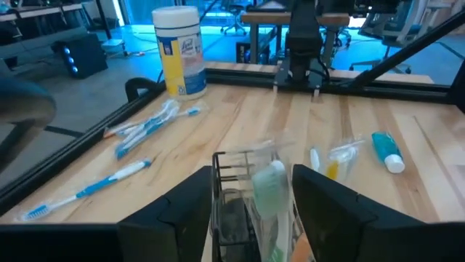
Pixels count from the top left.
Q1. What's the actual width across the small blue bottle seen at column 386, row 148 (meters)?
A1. 0.035

